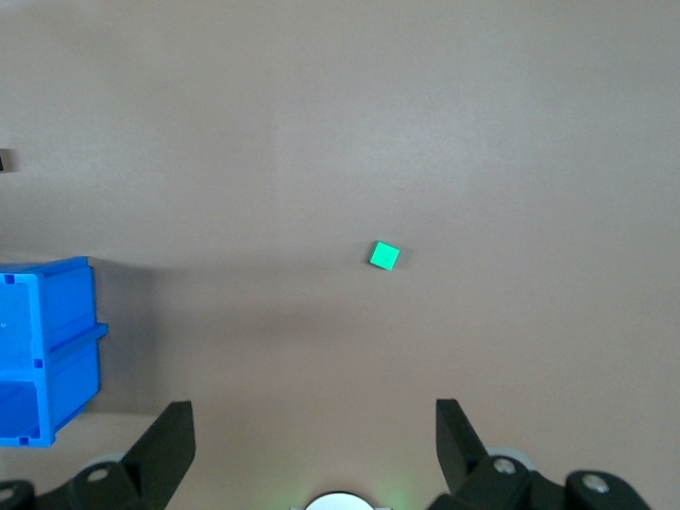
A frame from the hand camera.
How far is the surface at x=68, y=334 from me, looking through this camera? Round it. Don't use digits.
Sixty-two centimetres
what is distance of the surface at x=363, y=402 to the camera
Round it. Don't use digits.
Seventy-two centimetres
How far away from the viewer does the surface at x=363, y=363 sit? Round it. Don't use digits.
Seventy centimetres
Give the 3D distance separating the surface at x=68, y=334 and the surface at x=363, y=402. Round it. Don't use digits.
Forty-eight centimetres
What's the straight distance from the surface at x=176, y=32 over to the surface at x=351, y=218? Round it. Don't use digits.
Thirty-nine centimetres
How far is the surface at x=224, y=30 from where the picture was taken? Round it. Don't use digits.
Sixty-two centimetres
